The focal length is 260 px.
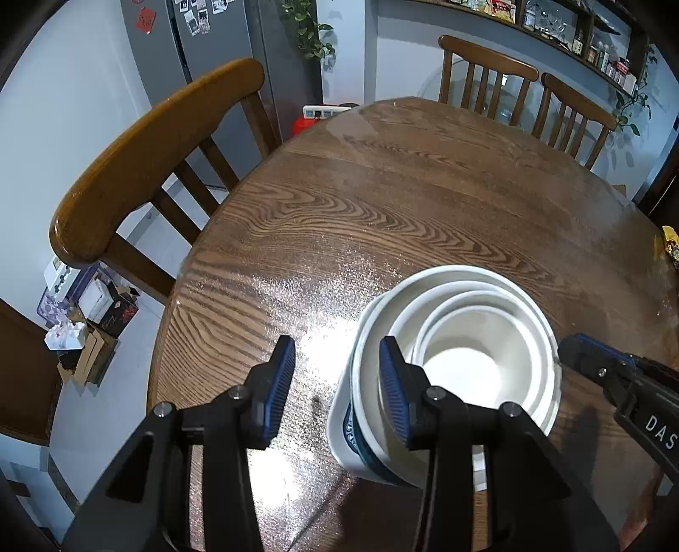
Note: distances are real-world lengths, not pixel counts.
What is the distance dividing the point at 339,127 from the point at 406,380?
0.39 meters

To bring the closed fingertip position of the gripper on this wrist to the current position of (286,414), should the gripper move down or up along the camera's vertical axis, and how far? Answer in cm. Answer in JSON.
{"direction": "down", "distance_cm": 6.5}

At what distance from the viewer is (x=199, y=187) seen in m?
0.33

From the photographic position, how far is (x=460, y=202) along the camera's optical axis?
0.27 meters

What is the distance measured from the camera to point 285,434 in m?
0.16

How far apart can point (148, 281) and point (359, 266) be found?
0.761ft

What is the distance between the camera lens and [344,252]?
238mm

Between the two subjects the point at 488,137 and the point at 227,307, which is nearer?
the point at 227,307

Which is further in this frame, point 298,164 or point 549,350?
point 298,164

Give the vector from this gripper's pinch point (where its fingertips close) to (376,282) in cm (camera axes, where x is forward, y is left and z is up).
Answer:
(9.1, -3.1, 3.0)

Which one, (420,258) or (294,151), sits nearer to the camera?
(420,258)

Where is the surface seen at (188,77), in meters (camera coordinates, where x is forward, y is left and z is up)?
(0.722, 0.653, 0.859)

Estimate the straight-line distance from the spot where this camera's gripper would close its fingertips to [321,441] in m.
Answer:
0.09

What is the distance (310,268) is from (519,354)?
0.18 meters

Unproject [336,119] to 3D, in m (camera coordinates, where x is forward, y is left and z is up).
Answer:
(0.376, 0.007, 0.261)

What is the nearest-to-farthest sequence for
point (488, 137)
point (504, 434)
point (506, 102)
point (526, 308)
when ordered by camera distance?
1. point (504, 434)
2. point (526, 308)
3. point (488, 137)
4. point (506, 102)

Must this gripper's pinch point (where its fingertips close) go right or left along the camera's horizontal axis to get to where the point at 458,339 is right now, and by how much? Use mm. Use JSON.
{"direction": "right", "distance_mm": 70}

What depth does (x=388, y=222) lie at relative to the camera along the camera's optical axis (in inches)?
10.06

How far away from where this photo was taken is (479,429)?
0.204 feet

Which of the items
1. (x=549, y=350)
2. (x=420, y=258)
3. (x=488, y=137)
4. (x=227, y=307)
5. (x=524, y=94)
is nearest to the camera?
(x=549, y=350)

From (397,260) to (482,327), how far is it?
0.362 ft

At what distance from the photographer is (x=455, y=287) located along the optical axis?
0.14 m

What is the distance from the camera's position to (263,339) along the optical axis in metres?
0.20

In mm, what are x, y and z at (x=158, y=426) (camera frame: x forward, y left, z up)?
(54, 55, -45)

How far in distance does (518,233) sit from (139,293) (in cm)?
146.2

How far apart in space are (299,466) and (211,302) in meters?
0.16

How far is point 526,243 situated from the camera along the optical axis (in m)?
0.24
